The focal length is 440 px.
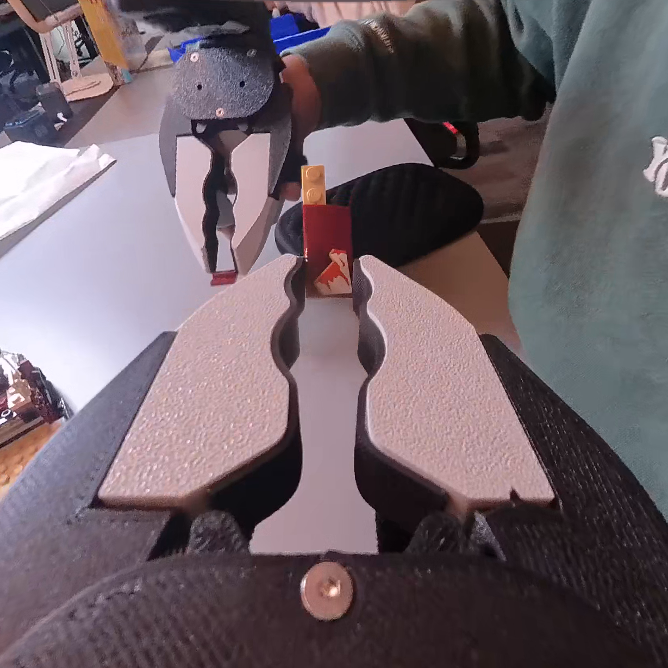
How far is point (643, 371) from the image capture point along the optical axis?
0.18 meters

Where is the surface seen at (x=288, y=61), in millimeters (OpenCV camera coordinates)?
(-35, -208, 312)

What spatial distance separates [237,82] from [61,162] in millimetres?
410

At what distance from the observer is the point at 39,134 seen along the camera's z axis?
747 mm

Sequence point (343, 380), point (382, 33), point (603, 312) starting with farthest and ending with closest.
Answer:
point (382, 33) → point (343, 380) → point (603, 312)

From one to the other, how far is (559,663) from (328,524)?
7.64 inches

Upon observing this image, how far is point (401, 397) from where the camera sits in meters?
0.08

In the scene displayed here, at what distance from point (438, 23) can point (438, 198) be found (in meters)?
0.14

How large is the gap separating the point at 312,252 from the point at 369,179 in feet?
1.01

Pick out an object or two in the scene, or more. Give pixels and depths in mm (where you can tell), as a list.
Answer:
- tan plate (313,186): 148 mm
- small red plate (224,278)
- tabletop (45,311): 378 mm

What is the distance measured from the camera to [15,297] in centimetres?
39.7

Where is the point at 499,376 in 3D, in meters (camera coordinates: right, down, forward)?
(0.032, 0.008, 0.086)

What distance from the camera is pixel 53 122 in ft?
2.80

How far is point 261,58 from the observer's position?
258 mm

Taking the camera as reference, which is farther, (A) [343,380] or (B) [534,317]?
(A) [343,380]

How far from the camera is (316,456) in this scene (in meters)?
0.26

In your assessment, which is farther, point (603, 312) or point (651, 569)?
point (603, 312)

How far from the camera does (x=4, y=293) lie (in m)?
0.40
